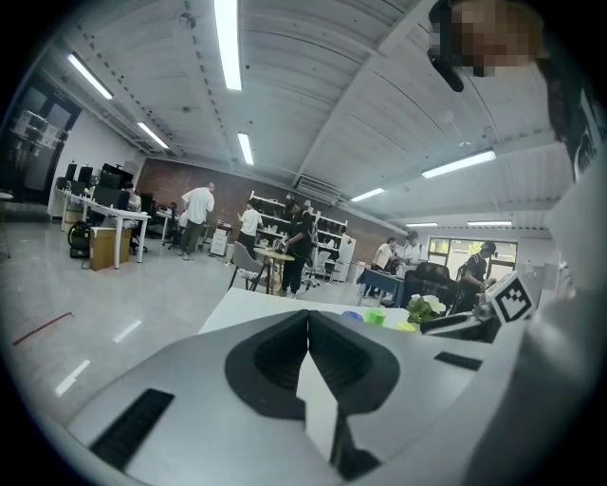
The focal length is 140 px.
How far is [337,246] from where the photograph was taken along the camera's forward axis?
4496 millimetres

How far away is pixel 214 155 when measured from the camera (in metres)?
3.56

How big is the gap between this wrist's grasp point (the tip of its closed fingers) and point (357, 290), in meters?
4.22

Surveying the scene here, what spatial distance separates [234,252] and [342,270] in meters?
3.66

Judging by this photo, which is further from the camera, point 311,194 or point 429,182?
point 311,194

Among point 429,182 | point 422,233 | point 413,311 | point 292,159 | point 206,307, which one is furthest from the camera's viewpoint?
point 422,233

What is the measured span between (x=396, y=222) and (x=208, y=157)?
6753mm

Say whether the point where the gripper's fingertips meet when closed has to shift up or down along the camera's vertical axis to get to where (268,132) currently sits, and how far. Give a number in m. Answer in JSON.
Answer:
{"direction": "up", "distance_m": 2.243}

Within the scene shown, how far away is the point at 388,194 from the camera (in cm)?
361.6

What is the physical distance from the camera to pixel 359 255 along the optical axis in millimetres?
4766

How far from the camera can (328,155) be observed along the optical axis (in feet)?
9.13

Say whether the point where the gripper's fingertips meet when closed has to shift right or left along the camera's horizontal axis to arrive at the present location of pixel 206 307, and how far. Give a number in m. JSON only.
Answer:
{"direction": "left", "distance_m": 1.143}

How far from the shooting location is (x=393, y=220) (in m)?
4.54

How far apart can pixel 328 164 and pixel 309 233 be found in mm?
2023

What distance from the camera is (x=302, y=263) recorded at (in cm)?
226.2

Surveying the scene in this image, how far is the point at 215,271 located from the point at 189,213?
135.1 cm

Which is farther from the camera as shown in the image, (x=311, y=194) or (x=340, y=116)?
(x=311, y=194)

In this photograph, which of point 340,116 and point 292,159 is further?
point 292,159

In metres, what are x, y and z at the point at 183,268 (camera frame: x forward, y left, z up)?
(2.088, 2.194, -0.461)

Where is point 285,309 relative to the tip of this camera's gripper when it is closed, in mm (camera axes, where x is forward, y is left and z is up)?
(297, 72, -151)

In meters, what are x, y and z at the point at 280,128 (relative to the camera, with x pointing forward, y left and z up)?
(2.241, 0.481, 2.127)

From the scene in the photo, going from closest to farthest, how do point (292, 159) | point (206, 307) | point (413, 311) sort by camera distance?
point (413, 311)
point (206, 307)
point (292, 159)

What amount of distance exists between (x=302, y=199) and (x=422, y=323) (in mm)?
4646

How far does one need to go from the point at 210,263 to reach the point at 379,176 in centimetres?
439.9

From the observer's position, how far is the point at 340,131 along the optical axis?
2.01 meters

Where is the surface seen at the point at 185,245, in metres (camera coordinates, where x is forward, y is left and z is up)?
(2.602, 2.646, -0.065)

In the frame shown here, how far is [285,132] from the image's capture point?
232.9 centimetres
